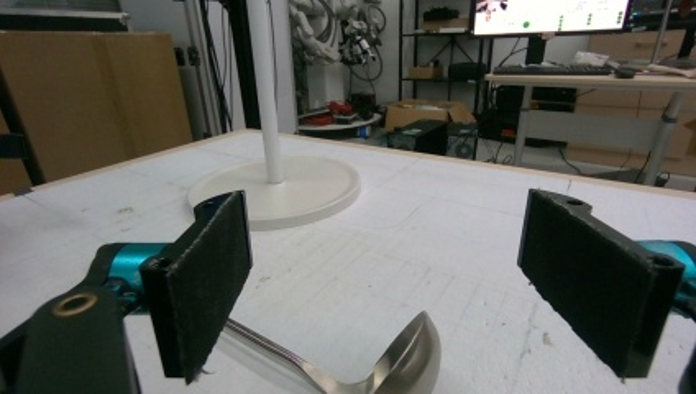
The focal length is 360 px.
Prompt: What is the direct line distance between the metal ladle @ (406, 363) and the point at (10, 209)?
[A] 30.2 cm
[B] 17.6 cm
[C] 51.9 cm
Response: C

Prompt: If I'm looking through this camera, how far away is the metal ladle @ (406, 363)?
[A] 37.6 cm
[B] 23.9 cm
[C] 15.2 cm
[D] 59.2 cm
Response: C

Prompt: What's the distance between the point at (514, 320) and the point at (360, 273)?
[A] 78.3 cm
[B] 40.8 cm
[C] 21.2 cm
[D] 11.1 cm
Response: D

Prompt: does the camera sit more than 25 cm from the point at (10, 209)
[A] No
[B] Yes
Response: B

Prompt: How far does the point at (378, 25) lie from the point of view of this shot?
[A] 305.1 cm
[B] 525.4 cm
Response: A

